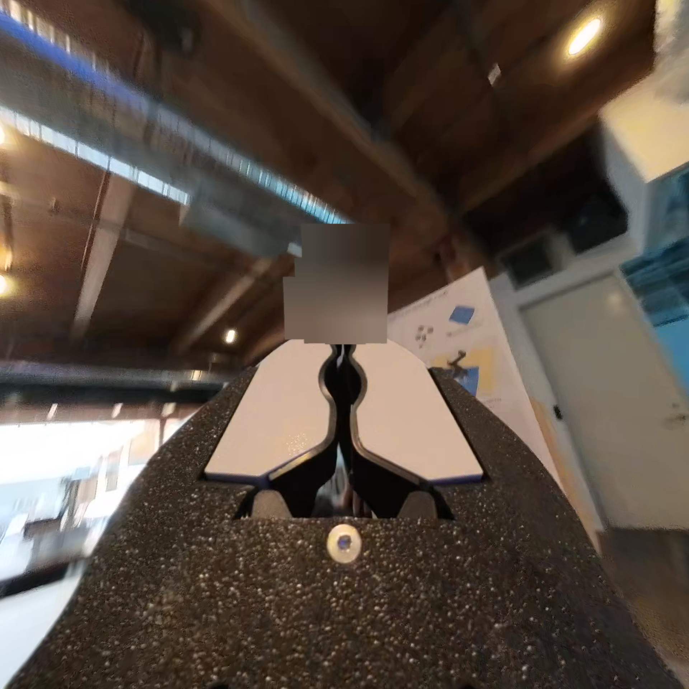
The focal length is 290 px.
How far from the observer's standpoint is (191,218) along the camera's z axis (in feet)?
6.011

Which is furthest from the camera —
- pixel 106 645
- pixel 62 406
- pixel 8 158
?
pixel 62 406

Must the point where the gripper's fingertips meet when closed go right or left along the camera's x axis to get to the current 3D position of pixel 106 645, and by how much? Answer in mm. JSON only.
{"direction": "left", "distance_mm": 31}

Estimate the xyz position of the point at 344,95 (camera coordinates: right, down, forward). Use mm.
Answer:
(-1, -1619, 1880)

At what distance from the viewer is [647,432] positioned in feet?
8.893

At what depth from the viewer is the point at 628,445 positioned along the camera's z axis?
2786 millimetres

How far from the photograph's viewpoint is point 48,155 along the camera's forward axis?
2060mm

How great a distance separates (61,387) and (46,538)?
2.837 m

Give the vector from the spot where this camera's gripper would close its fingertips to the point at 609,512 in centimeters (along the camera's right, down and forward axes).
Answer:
(256.6, 164.0, 265.9)

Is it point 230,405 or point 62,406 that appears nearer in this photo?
point 230,405

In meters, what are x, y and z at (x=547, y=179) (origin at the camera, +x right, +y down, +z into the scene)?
(2.141, -1.743, 3.050)

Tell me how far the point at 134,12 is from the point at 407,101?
146.7cm

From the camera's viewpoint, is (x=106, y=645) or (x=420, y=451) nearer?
(x=106, y=645)

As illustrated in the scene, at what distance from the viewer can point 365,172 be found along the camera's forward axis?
208.2cm

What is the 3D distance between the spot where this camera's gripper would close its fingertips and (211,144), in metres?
1.871

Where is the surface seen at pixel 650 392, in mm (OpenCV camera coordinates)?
(2905, 454, 2742)

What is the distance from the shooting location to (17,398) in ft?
12.696

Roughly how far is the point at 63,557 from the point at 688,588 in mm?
4148

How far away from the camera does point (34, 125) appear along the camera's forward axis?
1275 mm

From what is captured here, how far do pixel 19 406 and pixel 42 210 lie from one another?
2.994 metres

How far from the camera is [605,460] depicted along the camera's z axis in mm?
2874

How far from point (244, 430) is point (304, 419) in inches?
0.59

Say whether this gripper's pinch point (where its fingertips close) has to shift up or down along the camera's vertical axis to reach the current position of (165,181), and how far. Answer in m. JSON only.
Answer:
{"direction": "up", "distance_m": 0.893}

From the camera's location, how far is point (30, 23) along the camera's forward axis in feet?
3.439

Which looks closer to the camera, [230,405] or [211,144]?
[230,405]

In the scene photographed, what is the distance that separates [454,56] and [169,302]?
4.035 metres

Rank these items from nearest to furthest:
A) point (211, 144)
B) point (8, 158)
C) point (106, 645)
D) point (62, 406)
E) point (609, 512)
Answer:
point (106, 645)
point (211, 144)
point (8, 158)
point (609, 512)
point (62, 406)
